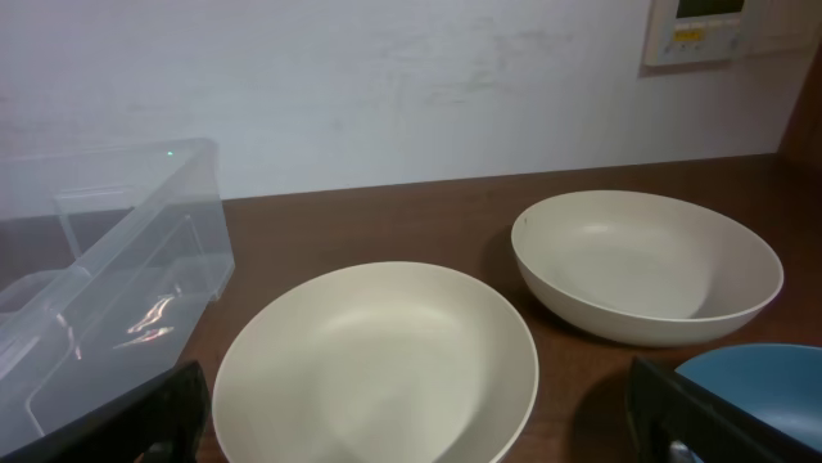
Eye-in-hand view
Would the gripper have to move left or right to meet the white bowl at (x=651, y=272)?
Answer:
right
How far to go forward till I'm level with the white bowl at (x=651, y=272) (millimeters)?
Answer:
269 mm
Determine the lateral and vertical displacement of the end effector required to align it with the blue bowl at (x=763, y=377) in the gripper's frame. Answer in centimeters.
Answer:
21.0 cm to the right and 10.9 cm down
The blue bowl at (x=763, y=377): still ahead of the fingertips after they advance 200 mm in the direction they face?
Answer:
no
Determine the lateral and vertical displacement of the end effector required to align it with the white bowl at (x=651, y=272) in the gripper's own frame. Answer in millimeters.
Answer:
228 mm to the right and 126 mm down
